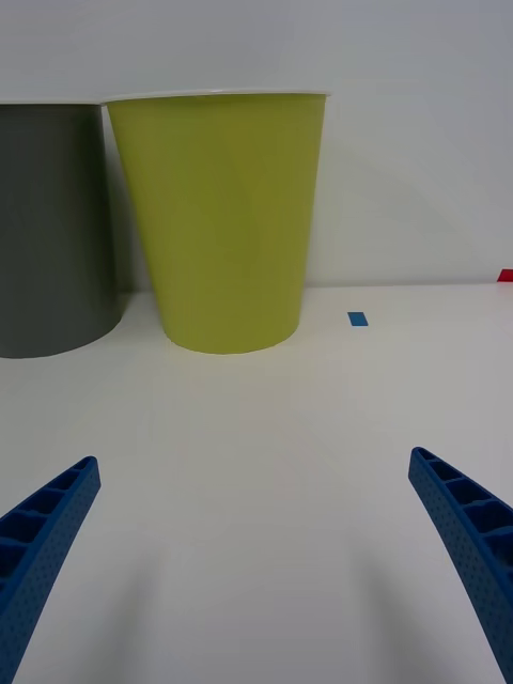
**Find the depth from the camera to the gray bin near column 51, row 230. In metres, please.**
0.379

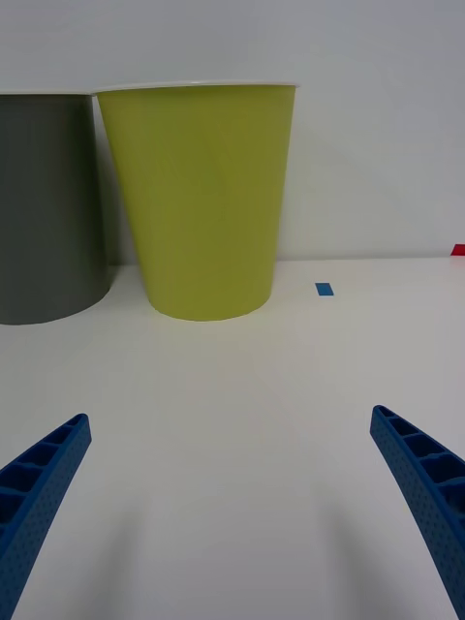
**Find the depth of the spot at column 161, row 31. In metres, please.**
0.441

